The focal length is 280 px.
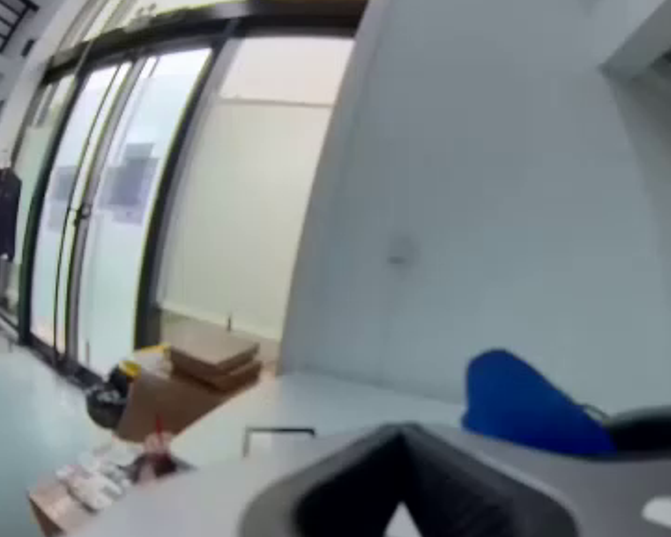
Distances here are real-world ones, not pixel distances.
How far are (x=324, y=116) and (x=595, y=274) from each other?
4.757 ft

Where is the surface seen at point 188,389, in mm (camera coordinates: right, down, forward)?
(-446, 347, 774)

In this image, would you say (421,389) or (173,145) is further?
(173,145)

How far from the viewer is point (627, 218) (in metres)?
0.733

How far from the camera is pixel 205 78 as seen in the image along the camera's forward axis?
1.492 meters

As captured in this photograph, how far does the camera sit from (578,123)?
814 mm

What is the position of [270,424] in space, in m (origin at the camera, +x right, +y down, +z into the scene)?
(-0.155, 0.343, 0.581)

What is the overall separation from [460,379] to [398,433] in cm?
91.7

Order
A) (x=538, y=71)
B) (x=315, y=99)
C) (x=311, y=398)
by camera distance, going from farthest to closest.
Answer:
(x=315, y=99) > (x=538, y=71) > (x=311, y=398)

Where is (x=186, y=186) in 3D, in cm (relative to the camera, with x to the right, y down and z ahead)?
(-85.4, -46.3, 154.6)

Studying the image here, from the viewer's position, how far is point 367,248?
98.4 centimetres

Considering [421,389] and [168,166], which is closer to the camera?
[421,389]

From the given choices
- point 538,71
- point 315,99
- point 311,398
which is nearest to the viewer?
point 311,398

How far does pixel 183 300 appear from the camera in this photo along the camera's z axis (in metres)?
1.488

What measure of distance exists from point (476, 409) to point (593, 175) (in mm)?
1223

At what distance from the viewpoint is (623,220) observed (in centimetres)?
73.7

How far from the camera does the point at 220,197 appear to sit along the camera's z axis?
1.480 m

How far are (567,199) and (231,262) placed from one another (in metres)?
1.525

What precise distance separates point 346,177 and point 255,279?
0.681 meters

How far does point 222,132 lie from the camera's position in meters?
1.528

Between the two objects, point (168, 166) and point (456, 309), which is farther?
point (168, 166)

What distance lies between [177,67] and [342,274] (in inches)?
73.78

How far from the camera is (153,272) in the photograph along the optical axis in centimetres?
145.8
